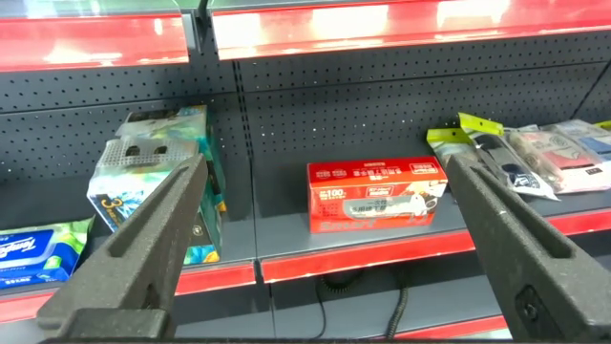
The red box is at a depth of 54.2 cm.
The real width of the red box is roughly 13.2 cm.
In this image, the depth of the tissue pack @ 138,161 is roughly 44.7 cm.
